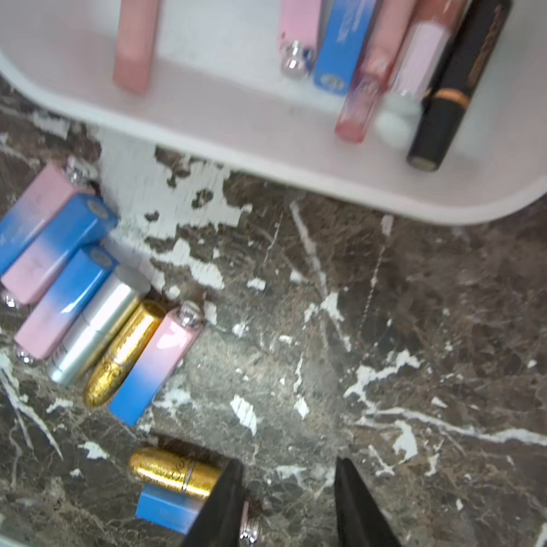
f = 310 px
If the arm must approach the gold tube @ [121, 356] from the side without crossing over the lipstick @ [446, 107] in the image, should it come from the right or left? left
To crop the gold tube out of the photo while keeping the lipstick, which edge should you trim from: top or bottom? bottom
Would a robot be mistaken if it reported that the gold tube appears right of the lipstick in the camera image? yes
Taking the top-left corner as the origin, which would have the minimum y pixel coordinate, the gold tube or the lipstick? the lipstick
